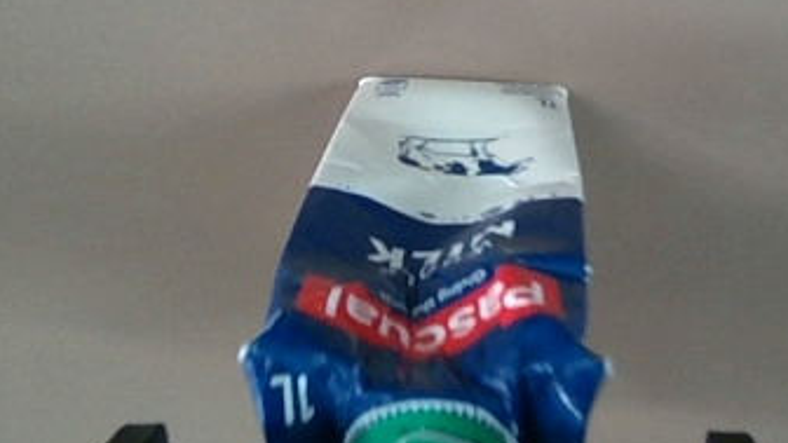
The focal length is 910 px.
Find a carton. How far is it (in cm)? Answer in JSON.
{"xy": [430, 259], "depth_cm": 19.3}
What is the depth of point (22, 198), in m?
0.342
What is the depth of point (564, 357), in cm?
15.7
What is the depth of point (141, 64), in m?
0.326
